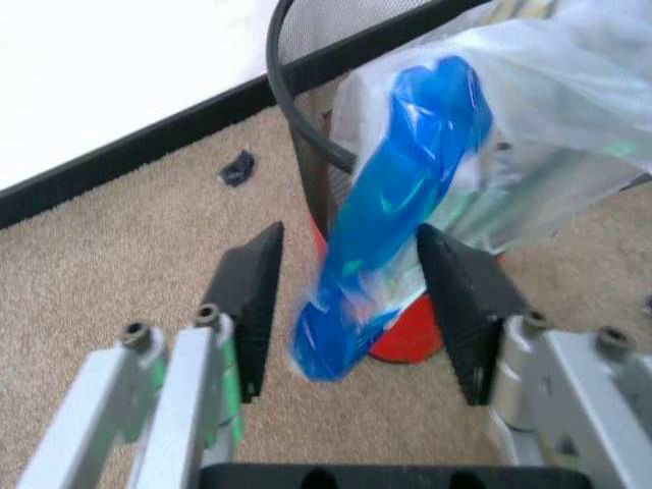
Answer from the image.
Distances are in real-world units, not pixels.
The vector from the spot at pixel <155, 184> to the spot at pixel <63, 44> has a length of 0.180 metres.
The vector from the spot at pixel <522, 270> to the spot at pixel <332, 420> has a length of 0.286 metres.
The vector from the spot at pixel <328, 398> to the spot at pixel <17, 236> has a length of 0.530 metres.
